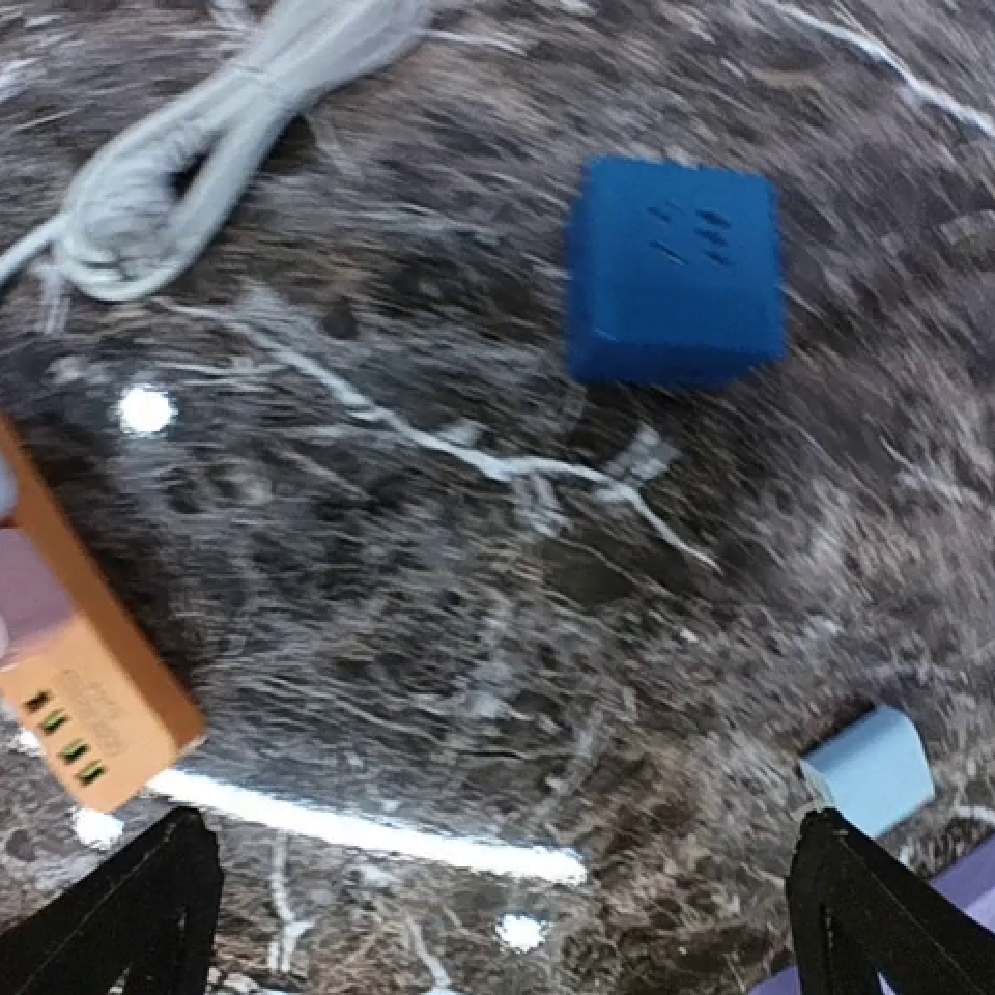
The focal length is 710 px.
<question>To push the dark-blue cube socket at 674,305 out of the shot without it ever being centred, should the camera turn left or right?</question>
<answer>left</answer>
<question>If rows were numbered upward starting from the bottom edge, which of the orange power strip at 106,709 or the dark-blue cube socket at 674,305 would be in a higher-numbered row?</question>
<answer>the dark-blue cube socket</answer>
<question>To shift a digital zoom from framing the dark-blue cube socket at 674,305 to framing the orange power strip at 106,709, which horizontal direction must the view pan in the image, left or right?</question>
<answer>left</answer>
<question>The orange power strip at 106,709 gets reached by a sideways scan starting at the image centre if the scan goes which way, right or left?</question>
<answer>left</answer>
